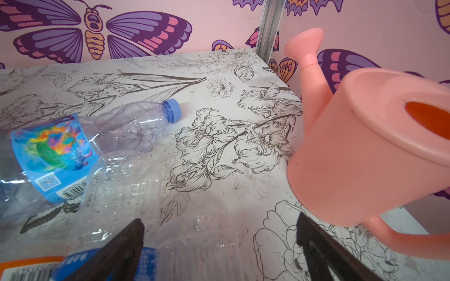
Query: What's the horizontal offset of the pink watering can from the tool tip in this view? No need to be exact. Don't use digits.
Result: One hundred one millimetres to the right.
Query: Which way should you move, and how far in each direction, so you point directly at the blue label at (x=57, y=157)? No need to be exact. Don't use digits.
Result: One hundred forty-six millimetres to the left and eleven millimetres up.
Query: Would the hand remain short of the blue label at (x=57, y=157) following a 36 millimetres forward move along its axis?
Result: Yes.
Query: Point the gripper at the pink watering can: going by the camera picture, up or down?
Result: Up.
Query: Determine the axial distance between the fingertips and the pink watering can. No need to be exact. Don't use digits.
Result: Twenty-eight millimetres.
